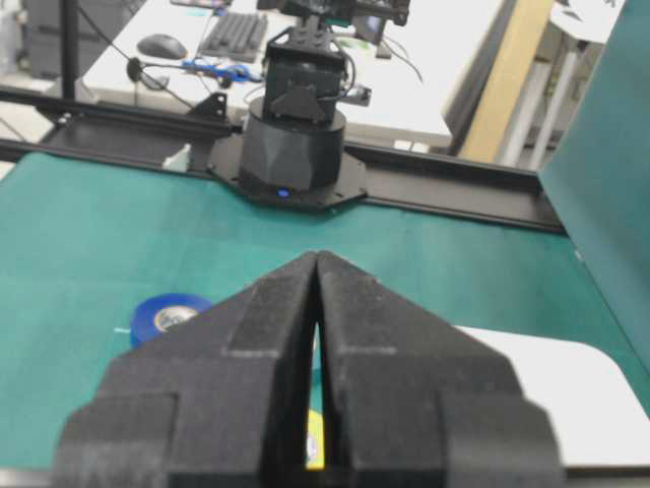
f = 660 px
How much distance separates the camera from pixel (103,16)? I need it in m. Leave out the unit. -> 2.69
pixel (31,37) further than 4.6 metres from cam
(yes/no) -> No.
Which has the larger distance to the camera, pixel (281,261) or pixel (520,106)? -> pixel (520,106)
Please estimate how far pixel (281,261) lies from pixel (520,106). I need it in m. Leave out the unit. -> 2.18
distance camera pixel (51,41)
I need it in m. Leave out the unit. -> 2.94
